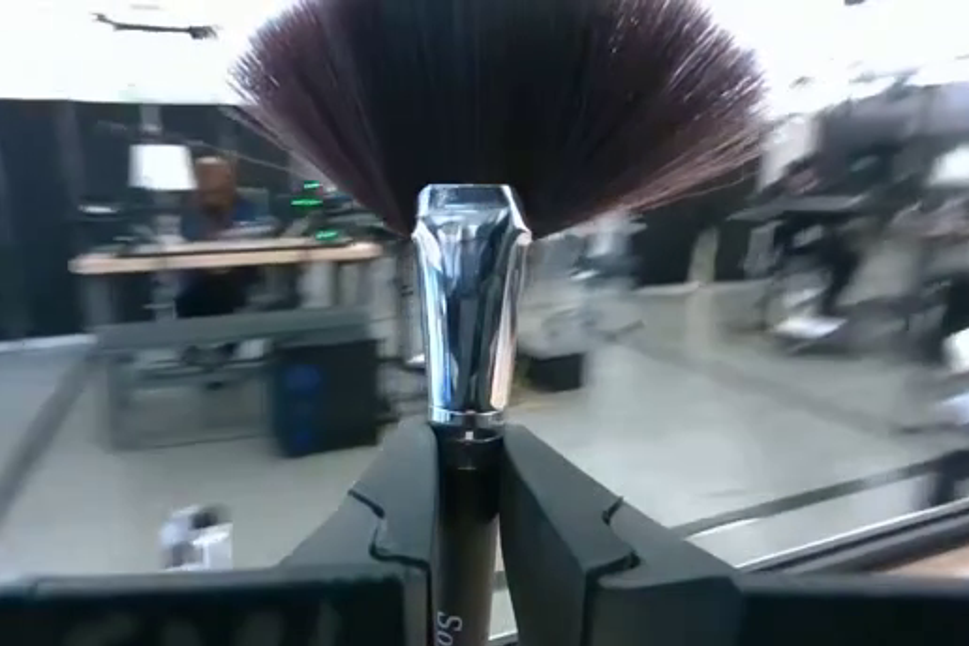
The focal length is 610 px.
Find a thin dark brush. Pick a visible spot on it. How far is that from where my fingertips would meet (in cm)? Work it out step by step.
Where the fingertips would meet: pixel (475, 450), depth ≈ 11.0 cm
Thin dark brush: pixel (573, 100), depth ≈ 9.1 cm
Ahead = object depth - fingertip depth = 9.1 - 11.0 = -1.9 cm
Right of the fingertips ≈ 1.3 cm
Down from the fingertips ≈ -5.6 cm
Total distance = sqrt(ahead^2 + right^2 + down^2) = sqrt((-1.9)^2 + 1.3^2 + (-5.6)^2) = 6.1 cm
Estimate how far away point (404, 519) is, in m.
0.070
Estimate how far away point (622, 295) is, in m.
5.146
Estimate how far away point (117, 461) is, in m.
2.486
